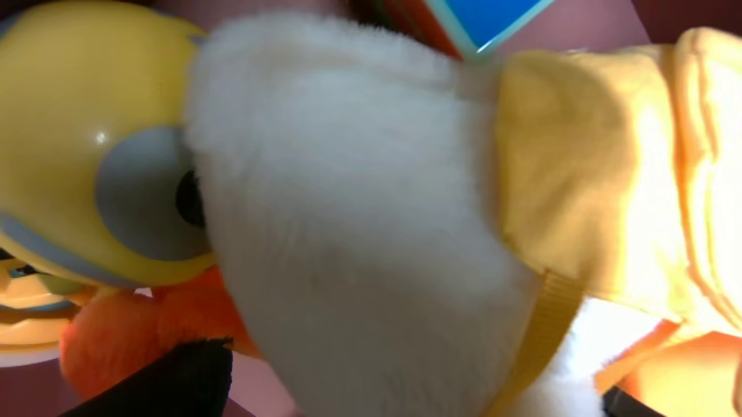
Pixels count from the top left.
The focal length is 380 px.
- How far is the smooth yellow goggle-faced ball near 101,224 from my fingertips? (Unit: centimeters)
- Looks like 6.4 centimeters.
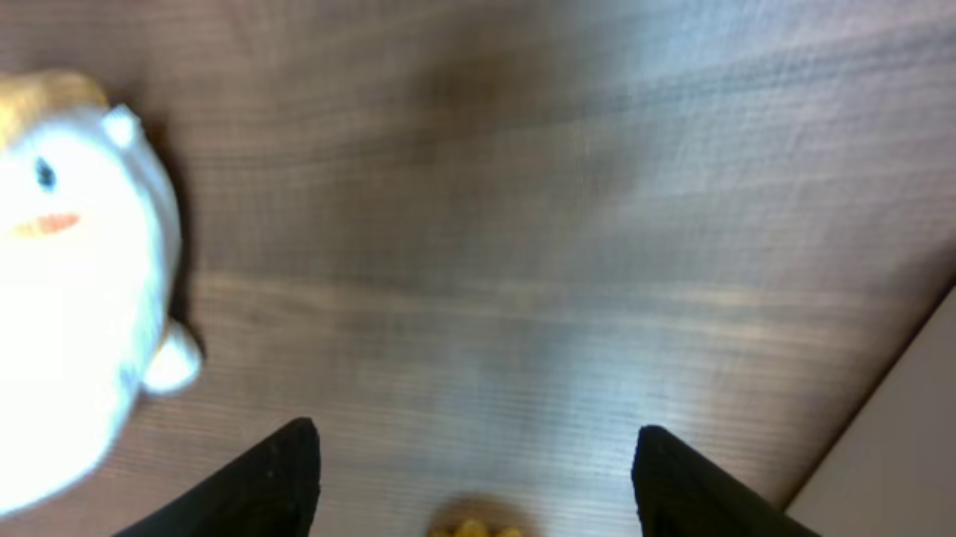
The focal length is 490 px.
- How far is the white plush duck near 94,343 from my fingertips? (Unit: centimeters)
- Looks like 11.1 centimeters.
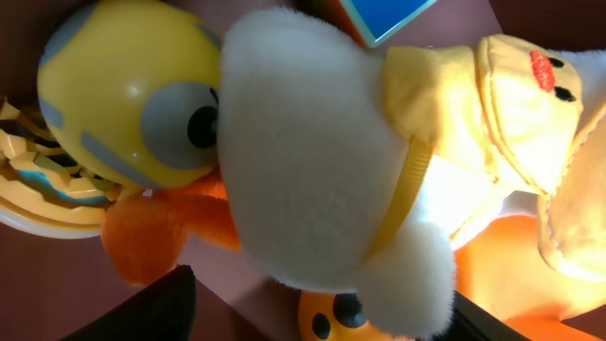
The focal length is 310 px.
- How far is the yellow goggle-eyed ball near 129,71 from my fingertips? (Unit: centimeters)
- Looks like 7.4 centimeters.
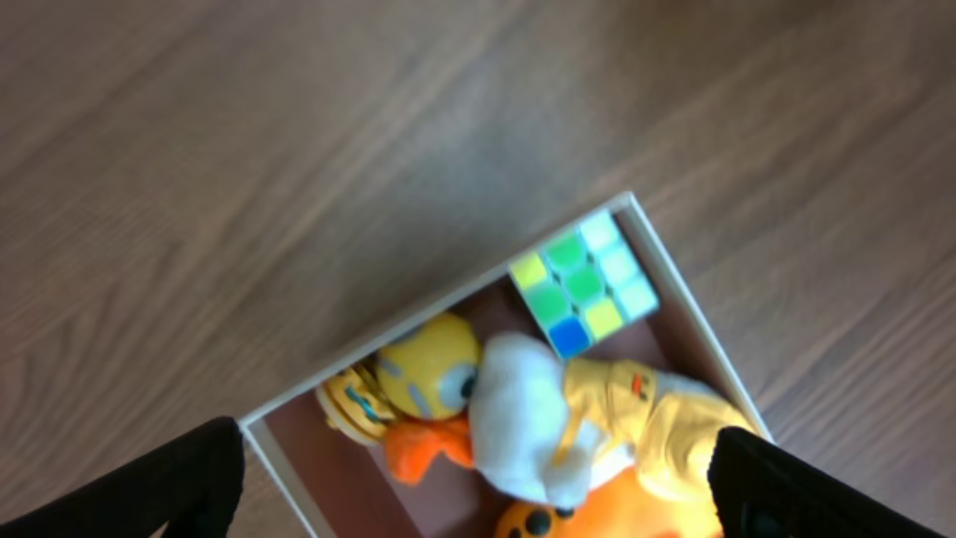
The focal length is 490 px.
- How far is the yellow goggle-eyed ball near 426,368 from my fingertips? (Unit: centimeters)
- Looks like 14.4 centimeters.
